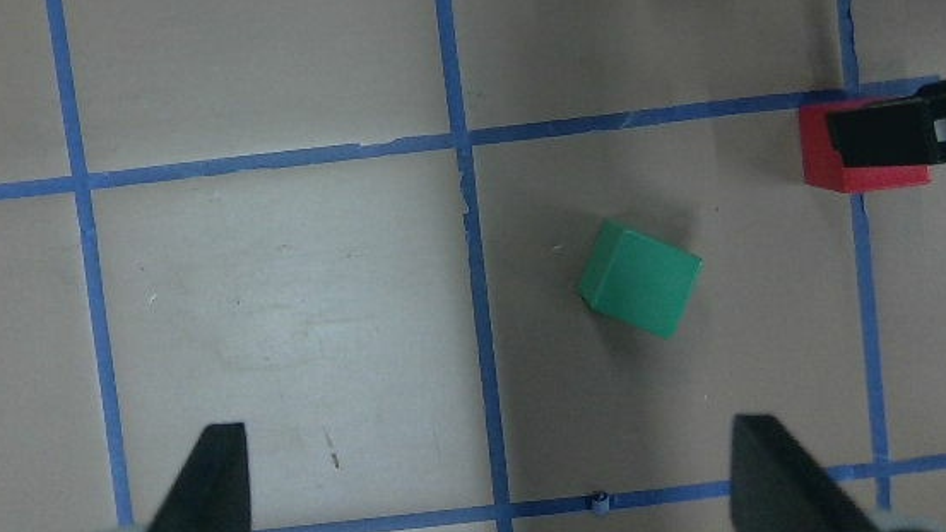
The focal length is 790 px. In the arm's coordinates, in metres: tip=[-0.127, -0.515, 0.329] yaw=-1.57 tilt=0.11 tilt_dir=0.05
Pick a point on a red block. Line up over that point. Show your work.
Red block: at (825, 173)
Spot straight below the gripper: (449, 240)
Offset right in the picture ≈ 0.219 m
Offset up in the picture ≈ 0.038 m
Picture right, in the arm's axes = (cos(yaw), sin(yaw)) = (cos(-1.57), sin(-1.57)) = (0.001, -1.000)
Picture up, in the arm's axes = (-sin(yaw), cos(yaw)) = (1.000, 0.001)
Move = offset right · picture right + offset up · picture up = 0.219 · (0.001, -1.000) + 0.038 · (1.000, 0.001) = (0.038, -0.219) m
Goal = tip + move = (-0.127, -0.515) + (0.038, -0.219) = (-0.089, -0.734) m
Distance to move = √(0.038² + (-0.219)²) = 0.222 m
Lined up before the move (within 0.02 m)? 0.222 ≥ 0.02, so no
